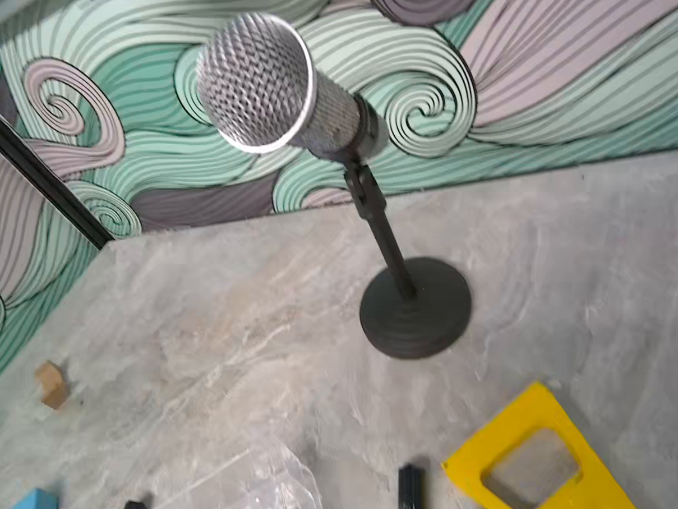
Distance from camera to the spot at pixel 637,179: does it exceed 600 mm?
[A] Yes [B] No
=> B
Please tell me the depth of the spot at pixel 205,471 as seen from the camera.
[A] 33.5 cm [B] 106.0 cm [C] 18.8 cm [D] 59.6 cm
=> A
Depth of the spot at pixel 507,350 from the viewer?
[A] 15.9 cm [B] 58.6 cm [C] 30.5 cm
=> C
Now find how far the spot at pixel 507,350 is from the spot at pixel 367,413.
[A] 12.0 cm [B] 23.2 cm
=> A
